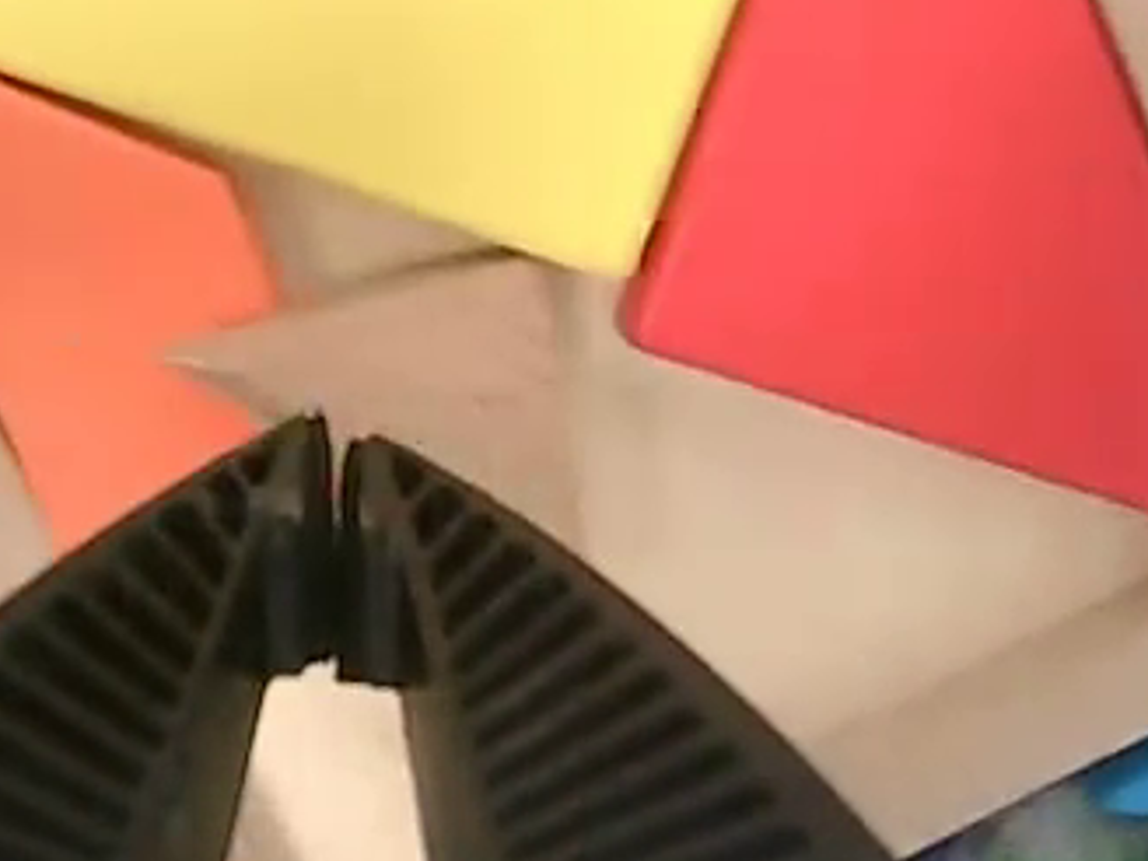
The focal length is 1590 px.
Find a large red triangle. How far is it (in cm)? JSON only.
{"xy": [918, 236], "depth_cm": 14.0}
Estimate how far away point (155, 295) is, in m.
0.14
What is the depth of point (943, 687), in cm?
15.3
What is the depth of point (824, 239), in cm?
14.0
